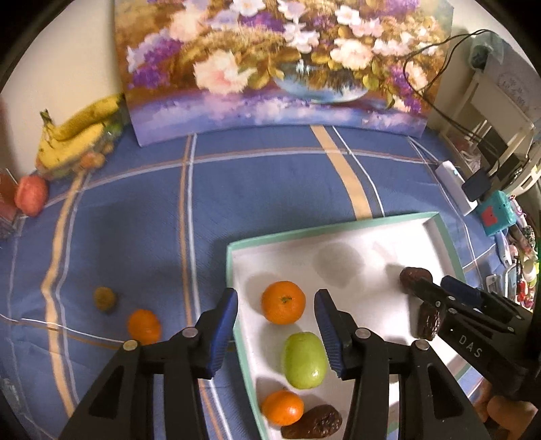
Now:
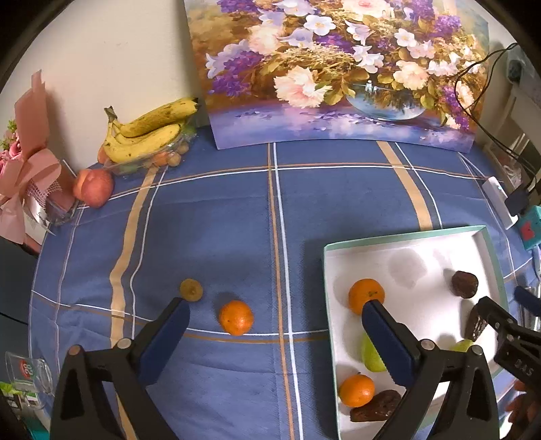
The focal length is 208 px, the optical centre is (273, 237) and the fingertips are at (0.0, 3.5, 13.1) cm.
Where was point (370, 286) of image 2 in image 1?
[284, 291]
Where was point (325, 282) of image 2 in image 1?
[236, 286]
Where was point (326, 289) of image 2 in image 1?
[238, 293]
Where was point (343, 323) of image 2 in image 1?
[260, 331]
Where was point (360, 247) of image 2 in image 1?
[277, 244]
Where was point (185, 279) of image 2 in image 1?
[98, 287]
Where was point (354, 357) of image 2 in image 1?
[277, 370]
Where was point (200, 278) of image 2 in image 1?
[112, 286]
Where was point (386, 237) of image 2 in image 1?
[312, 230]
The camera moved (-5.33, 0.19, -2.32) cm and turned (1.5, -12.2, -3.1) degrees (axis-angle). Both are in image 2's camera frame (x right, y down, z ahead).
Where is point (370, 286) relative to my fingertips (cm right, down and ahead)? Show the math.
Same point in image 1: (284, 291)
Lens distortion: too large to triangulate
Depth ≈ 18.4 cm
Right of the camera ≈ 9.5 cm
Down from the camera ≈ 4.8 cm
Offset = (right, down, depth) - fingertips = (9.5, 4.8, 18.4) - (0.0, 3.5, 13.1) = (9.5, 1.3, 5.3) cm
If I closed now, would that point be between the fingertips? no
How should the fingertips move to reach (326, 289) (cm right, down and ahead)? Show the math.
Same point in image 1: (238, 293)
Lens distortion: too large to triangulate
Depth ≈ 19.1 cm
Right of the camera ≈ 5.1 cm
Down from the camera ≈ 5.0 cm
Offset = (right, down, depth) - fingertips = (5.1, 5.0, 19.1) - (0.0, 3.5, 13.1) = (5.1, 1.5, 6.0) cm
If I closed now, would that point be between the fingertips? no
